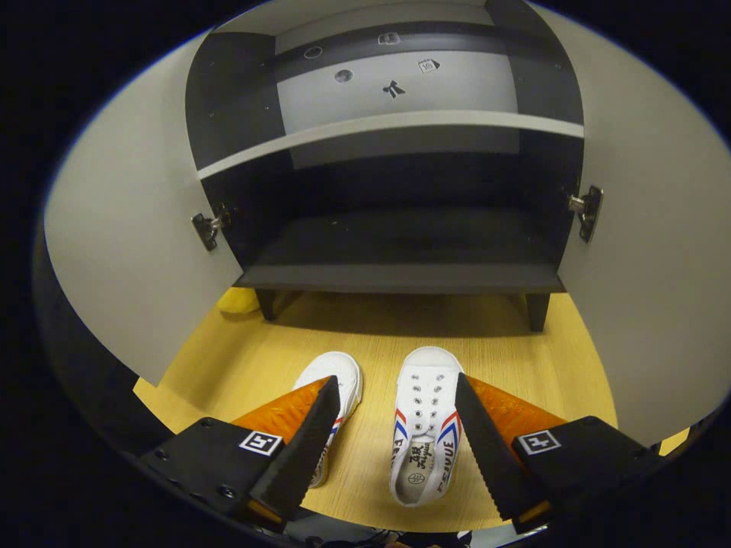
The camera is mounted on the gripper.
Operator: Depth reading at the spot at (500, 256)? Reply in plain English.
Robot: Maybe 0.268 m.
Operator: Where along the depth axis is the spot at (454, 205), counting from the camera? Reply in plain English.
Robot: I'd estimate 0.425 m.
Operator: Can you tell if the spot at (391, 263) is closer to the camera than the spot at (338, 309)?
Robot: yes
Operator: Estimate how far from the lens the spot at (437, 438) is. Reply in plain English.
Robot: The camera is 0.166 m from the spot at (437, 438).
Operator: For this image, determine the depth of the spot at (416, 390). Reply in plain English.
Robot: Its depth is about 0.226 m.
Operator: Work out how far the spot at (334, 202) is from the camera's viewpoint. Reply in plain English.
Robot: The camera is 0.534 m from the spot at (334, 202).
